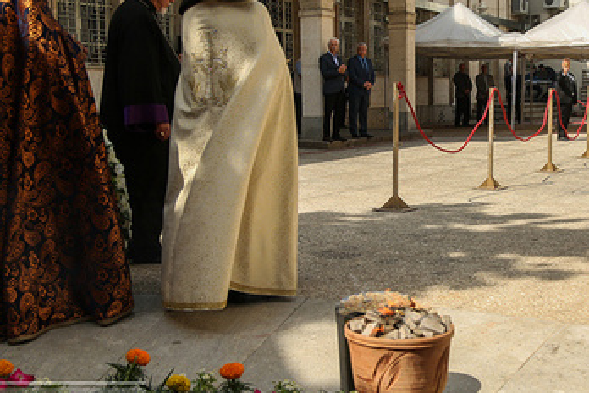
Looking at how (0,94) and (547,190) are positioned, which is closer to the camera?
(0,94)

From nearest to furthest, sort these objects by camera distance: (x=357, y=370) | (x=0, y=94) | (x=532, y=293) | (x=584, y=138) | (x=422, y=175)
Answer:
(x=357, y=370) → (x=0, y=94) → (x=532, y=293) → (x=422, y=175) → (x=584, y=138)

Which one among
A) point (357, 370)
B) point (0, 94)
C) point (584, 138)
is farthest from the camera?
point (584, 138)

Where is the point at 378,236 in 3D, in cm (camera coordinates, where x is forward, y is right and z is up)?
(736, 65, -31)

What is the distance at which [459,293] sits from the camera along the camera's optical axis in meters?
5.35

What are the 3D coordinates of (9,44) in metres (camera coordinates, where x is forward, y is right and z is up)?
(4.49, -1.33, 0.70)

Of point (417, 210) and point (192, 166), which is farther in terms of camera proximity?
point (417, 210)

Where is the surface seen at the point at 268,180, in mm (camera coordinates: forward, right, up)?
(4925, -135, 83)

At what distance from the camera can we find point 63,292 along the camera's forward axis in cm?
473

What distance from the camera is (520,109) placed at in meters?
27.9

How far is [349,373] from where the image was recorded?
363cm

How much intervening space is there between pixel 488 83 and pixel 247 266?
22.1 m

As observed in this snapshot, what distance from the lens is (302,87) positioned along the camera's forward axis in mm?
17993

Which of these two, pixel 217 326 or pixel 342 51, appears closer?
pixel 217 326

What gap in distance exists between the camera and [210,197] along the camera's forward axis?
15.6 feet

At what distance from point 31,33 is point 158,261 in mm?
2141

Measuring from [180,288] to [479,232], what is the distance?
336cm

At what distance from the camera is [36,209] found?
178 inches

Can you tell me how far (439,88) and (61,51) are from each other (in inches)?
975

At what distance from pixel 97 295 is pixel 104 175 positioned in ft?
1.99

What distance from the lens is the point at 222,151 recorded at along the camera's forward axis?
477 centimetres

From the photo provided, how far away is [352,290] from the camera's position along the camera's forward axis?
5449mm

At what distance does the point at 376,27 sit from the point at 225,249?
70.7 ft
